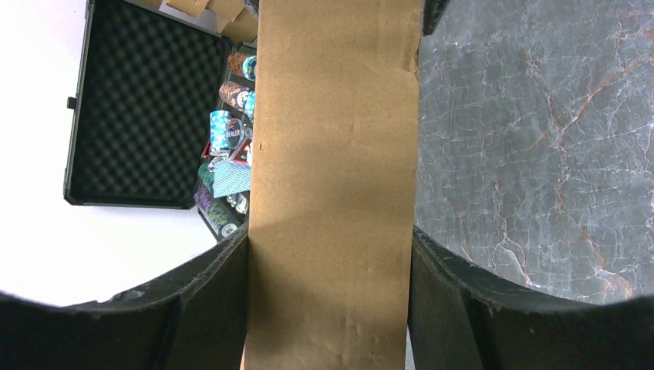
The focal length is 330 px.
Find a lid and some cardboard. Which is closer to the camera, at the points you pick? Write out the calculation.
Lid: pixel (143, 103), depth ~ 54.3 cm
Cardboard: pixel (335, 146), depth ~ 11.9 cm
Compare the depths: 11.9 < 54.3
Closer: cardboard
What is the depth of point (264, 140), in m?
0.122
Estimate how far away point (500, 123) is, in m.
0.303
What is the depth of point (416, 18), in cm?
11.7
